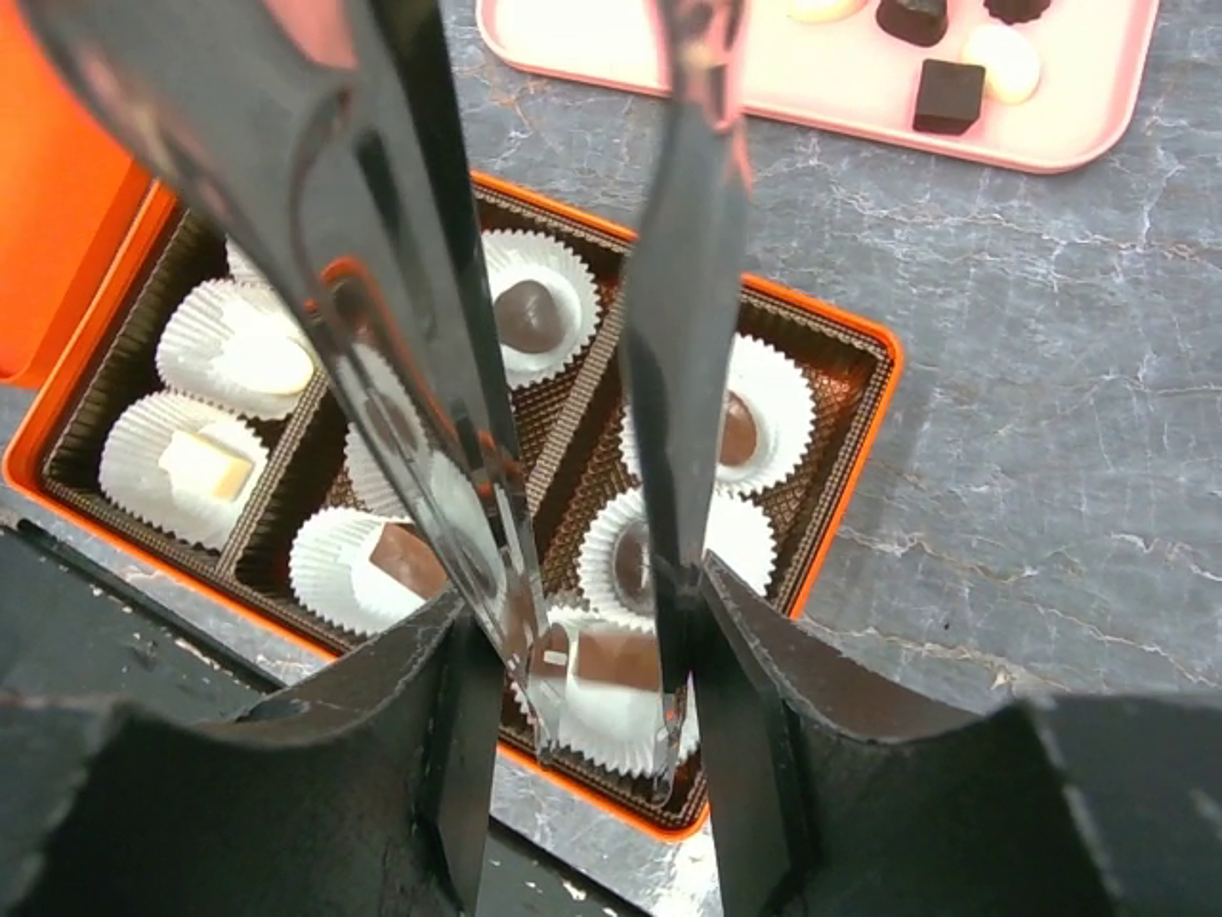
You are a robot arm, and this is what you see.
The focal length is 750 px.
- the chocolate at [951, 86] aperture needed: 0.03 m.
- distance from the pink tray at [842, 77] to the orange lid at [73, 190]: 0.40 m.
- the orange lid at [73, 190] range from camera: 0.40 m.
